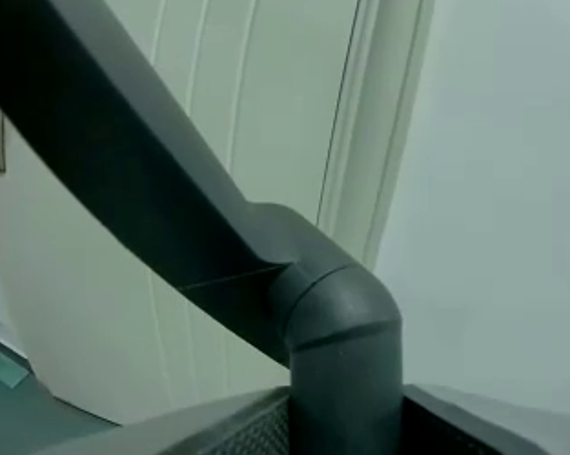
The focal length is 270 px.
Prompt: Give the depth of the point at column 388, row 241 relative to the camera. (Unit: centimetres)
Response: It's 43.7 cm away.

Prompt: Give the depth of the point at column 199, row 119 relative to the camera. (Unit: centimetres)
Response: It's 45.7 cm away.

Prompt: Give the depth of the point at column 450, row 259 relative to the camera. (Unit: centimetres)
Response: It's 41.9 cm away.

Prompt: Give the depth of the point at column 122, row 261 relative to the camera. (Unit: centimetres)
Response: It's 56.4 cm away.

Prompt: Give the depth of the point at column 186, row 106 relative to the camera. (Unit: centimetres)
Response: It's 45.5 cm away.

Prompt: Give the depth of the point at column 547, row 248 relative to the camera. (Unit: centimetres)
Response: It's 36.8 cm away.

